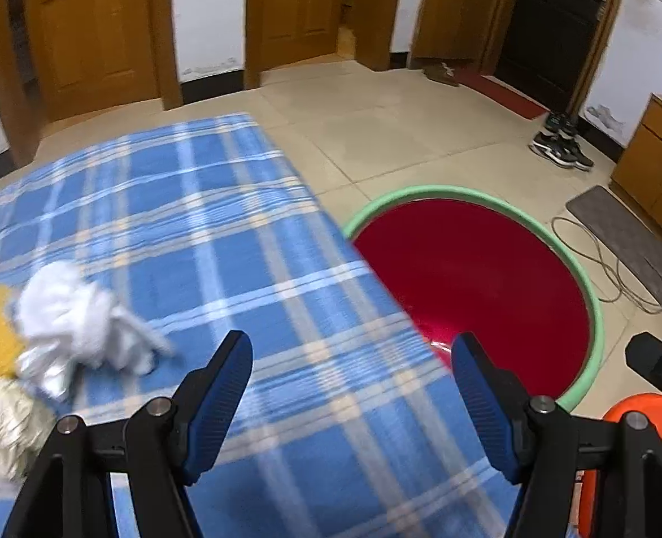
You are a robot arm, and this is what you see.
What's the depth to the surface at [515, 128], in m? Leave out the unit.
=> 1.655
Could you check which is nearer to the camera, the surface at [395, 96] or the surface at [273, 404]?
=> surface at [273, 404]
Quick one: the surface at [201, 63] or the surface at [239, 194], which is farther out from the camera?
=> surface at [201, 63]
